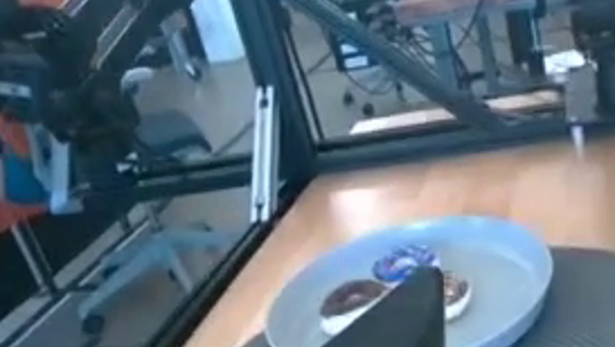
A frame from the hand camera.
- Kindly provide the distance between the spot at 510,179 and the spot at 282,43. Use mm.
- Roughly 295 mm.
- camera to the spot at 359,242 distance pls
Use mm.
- 559 mm or so.
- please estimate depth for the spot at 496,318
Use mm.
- Estimated at 441 mm.
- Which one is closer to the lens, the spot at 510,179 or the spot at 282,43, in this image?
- Closer: the spot at 510,179
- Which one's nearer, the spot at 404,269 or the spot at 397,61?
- The spot at 404,269, it seems.
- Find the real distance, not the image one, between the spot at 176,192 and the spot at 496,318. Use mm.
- roughly 523 mm
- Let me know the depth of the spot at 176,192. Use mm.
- It's about 889 mm away.
